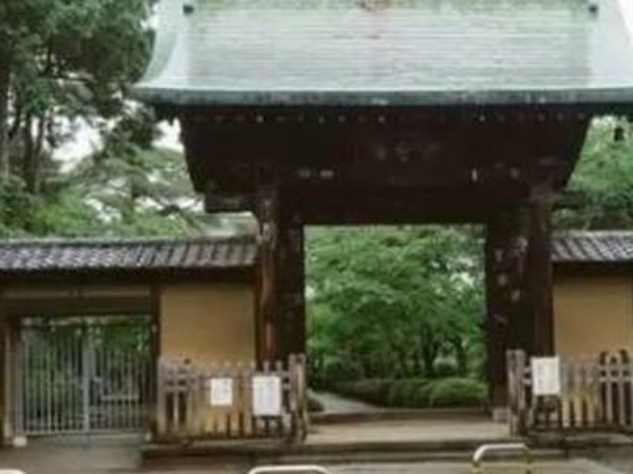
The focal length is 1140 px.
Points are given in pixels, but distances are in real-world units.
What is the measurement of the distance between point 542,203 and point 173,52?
6.51 m

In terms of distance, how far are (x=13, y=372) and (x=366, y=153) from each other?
26.2ft

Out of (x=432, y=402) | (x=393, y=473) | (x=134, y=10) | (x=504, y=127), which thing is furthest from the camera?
(x=134, y=10)

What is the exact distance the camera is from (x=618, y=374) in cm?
1717

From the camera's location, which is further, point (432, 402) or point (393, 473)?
point (432, 402)

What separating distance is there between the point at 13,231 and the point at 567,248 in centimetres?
1403

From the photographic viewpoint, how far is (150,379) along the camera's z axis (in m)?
21.9

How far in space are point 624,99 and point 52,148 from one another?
2462 centimetres

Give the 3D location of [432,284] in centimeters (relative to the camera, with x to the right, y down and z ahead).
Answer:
(284, 117, 2758)

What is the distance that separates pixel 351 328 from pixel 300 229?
7093 millimetres

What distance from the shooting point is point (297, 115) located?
17.2 m

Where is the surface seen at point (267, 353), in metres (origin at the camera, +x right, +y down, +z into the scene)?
(-0.73, 1.77, 17.17)

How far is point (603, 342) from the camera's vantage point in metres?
20.5

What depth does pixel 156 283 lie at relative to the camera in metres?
20.4

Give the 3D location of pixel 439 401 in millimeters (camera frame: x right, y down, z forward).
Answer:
(2841, 3805, 26096)

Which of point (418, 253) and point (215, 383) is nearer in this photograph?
point (215, 383)

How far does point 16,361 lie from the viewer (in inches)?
835

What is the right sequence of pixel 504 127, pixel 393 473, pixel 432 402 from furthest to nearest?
pixel 432 402, pixel 504 127, pixel 393 473

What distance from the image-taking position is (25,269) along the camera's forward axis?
66.2 ft

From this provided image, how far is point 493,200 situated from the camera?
20.3 metres

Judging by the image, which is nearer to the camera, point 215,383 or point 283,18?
point 215,383

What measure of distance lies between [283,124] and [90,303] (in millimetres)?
5317

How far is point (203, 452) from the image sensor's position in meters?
16.9
